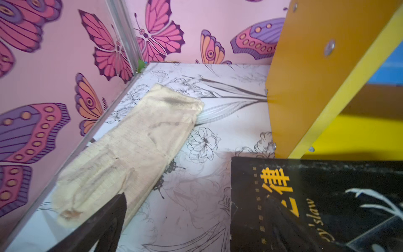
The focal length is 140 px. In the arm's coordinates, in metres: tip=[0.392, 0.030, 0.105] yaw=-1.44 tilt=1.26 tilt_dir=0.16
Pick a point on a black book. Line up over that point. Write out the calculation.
Black book: pixel (316, 207)
Spot straight below the gripper: (198, 233)
Offset right in the picture ≈ 0.107 m
Offset up in the picture ≈ 0.009 m
Picture right, in the arm's axes = (cos(yaw), sin(yaw)) = (cos(-1.44), sin(-1.44)) = (0.130, -0.991)
Picture up, in the arm's axes = (-sin(yaw), cos(yaw)) = (0.991, 0.130)
Move = offset right * picture right + offset up * picture up = 0.107 * (0.130, -0.991) + 0.009 * (0.991, 0.130) = (0.023, -0.105) m
Goal = tip + move = (0.392, 0.030) + (0.023, -0.105) = (0.415, -0.075) m
Distance to move = sqrt(0.023^2 + (-0.105)^2) = 0.107 m
Lined up already (within 0.02 m)? 0.107 >= 0.02, so no
